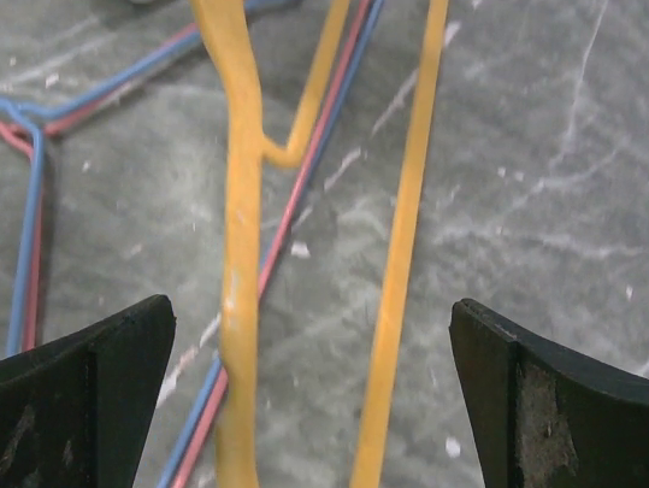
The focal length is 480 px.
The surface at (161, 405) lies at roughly 0.192m from the camera.
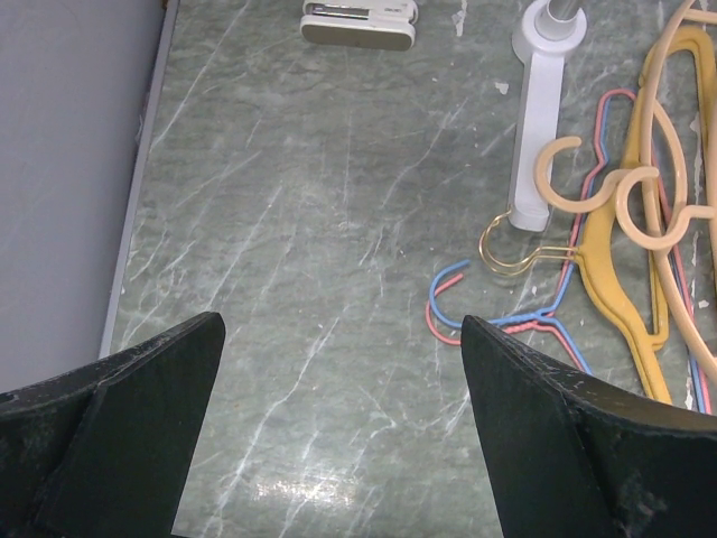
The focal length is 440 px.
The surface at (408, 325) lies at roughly 0.384m from the camera.
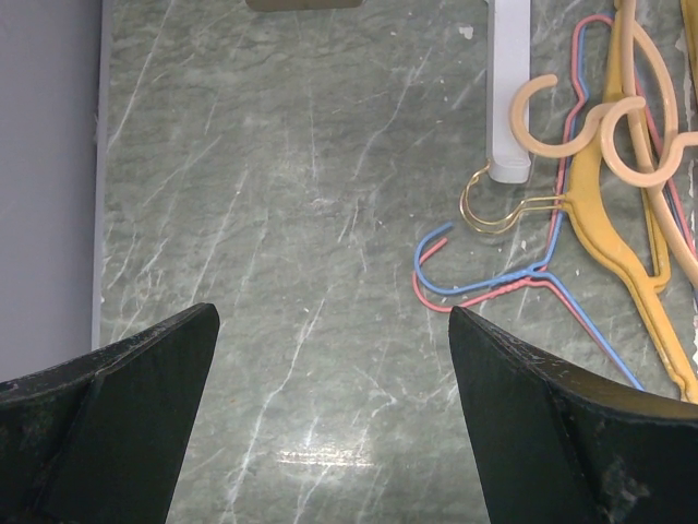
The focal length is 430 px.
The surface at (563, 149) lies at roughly 0.326m from the camera.
